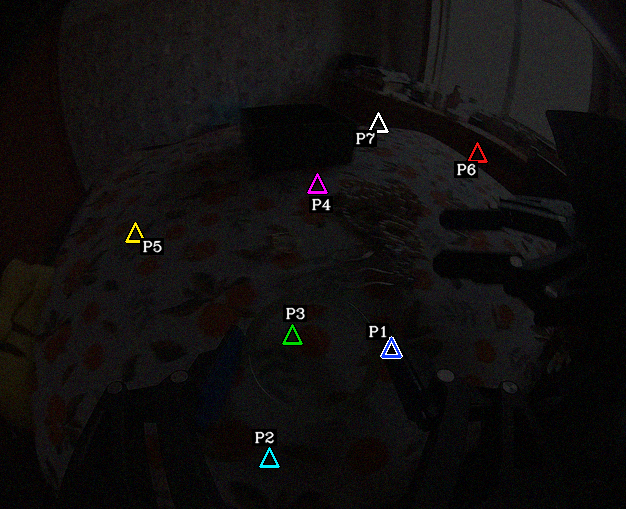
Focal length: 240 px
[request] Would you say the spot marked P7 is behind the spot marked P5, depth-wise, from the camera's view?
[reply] yes
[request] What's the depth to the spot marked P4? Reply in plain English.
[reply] The estimated depth of the spot marked P4 from the camera is 25.0 cm.
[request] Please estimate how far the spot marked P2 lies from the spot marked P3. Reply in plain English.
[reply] The spot marked P2 and the spot marked P3 are 7.3 cm apart.
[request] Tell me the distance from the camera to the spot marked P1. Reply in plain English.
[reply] The spot marked P1 is at a depth of 9.8 cm.
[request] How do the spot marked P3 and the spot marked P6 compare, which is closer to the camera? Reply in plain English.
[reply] Of the two, the spot marked P3 and the spot marked P6, the one nearest the camera is the spot marked P3.
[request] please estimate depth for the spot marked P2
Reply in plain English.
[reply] The spot marked P2 appears at a camera distance of 9.0 cm.
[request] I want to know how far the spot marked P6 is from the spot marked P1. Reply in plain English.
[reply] In the real scene, the spot marked P6 and the spot marked P1 are separated by 142.3 cm, point to point.
